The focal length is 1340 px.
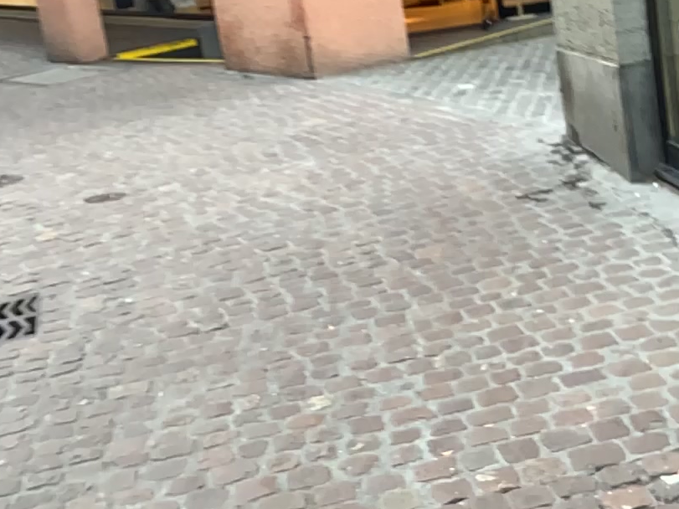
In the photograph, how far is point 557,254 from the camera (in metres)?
4.37

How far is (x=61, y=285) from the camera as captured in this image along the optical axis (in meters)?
4.98

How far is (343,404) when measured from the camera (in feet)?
11.4

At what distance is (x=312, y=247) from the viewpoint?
490cm

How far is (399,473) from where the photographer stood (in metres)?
3.06

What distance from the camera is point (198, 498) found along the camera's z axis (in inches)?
123

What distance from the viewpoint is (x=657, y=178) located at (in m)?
4.91

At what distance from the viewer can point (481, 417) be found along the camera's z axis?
3264 millimetres

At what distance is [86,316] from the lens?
4.57 meters
